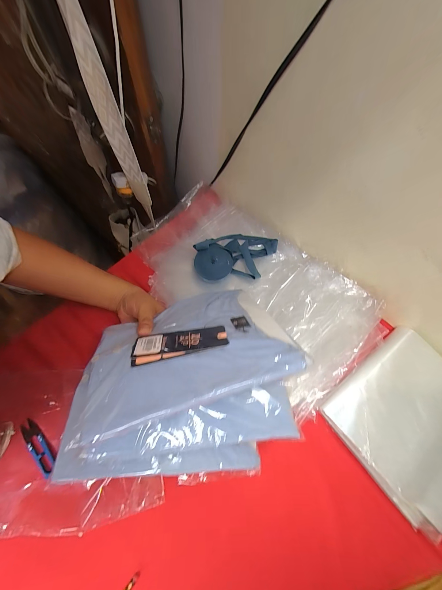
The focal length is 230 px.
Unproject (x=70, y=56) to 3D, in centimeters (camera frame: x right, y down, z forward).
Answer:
(-19.9, -31.5, 32.0)

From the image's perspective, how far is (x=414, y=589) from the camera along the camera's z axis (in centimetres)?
29.6

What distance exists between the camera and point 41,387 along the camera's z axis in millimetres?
402

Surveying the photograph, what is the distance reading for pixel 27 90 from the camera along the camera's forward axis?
2.016 feet

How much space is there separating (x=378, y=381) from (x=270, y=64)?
1.659 ft

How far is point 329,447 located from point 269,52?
571 millimetres

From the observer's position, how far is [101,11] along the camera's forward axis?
29.8 centimetres

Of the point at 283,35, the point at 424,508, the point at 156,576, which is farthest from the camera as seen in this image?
the point at 156,576

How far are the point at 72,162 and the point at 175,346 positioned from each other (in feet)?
2.72

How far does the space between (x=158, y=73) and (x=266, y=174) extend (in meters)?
0.28

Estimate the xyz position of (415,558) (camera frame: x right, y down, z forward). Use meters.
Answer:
(0.283, 0.384, 0.310)

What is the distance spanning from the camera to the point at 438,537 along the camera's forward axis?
1.039ft

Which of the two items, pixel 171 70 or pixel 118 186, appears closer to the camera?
pixel 171 70

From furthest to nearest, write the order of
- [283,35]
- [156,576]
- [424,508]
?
1. [156,576]
2. [424,508]
3. [283,35]

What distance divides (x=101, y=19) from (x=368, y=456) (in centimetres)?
71.1

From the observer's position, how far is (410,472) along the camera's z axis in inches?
13.43

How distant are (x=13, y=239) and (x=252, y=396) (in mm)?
405

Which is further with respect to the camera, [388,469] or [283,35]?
[388,469]

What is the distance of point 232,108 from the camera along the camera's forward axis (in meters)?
0.43

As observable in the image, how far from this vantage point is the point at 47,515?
0.33 m

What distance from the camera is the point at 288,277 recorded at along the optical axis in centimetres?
45.7

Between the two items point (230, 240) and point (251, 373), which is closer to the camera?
point (251, 373)

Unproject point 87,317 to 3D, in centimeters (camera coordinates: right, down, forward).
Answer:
(-26.0, 4.6, 45.7)
